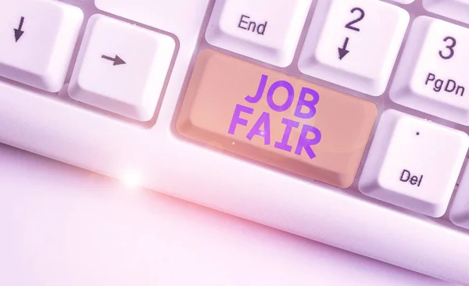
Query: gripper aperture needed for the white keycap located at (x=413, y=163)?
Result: 1.8cm
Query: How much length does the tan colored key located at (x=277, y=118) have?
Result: 3.6cm
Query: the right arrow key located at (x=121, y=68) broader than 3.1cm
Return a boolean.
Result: false
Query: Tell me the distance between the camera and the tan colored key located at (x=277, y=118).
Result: 13.8cm
